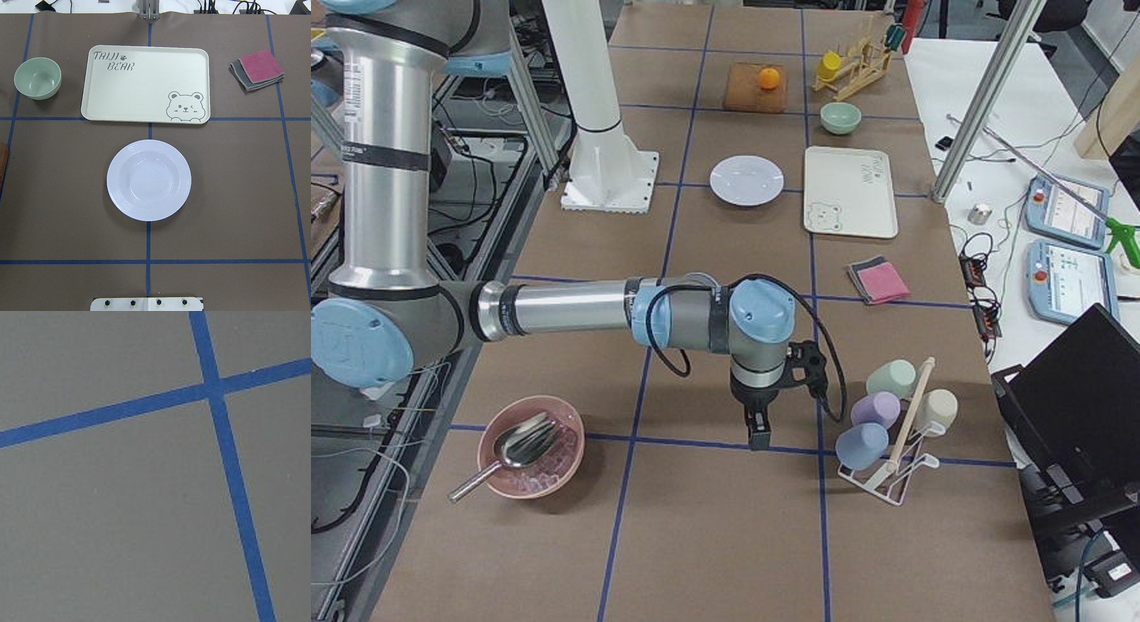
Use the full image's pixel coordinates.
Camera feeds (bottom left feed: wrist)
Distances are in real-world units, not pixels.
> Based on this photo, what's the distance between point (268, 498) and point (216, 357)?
approximately 9.5cm
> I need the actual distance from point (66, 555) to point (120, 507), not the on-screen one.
approximately 4.6cm
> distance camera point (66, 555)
approximately 39.8cm
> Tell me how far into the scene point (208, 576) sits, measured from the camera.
approximately 38.7cm
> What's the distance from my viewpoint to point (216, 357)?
approximately 39.9cm
